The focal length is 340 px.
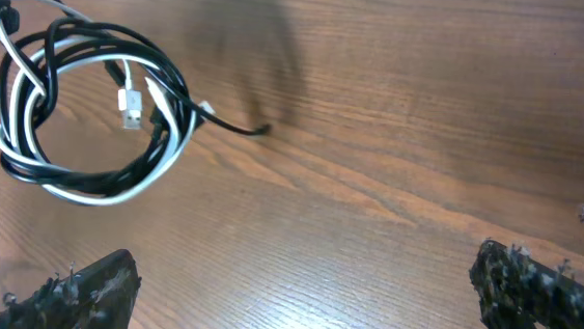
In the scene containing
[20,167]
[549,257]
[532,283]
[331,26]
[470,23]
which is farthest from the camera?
[331,26]

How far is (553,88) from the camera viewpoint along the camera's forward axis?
0.25 m

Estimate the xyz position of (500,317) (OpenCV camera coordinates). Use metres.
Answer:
(0.049, 0.036, 0.078)

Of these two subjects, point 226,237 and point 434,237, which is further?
point 226,237

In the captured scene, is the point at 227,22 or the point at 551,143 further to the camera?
the point at 227,22

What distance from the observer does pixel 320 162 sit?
0.31 meters

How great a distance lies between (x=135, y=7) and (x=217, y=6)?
14.5 cm

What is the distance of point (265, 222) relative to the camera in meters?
0.31

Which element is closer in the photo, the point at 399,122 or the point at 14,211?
the point at 399,122

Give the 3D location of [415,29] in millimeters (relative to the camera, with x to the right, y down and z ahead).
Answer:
(114, -124, 305)

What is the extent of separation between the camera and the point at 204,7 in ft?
1.37

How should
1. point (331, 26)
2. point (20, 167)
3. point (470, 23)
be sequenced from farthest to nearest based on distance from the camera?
point (331, 26)
point (470, 23)
point (20, 167)

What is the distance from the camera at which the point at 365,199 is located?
0.928 ft

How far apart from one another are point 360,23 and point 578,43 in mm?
177

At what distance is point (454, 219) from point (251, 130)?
0.20 metres

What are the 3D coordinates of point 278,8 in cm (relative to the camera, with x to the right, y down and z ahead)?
(-1.5, -17.3, 37.1)

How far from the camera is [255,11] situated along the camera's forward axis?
383 millimetres

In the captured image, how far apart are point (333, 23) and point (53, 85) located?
25.3 cm

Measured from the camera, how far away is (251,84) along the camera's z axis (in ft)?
1.18

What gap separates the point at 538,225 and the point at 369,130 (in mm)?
143

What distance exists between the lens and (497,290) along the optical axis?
3.12 inches

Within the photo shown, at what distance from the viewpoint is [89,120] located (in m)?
0.44
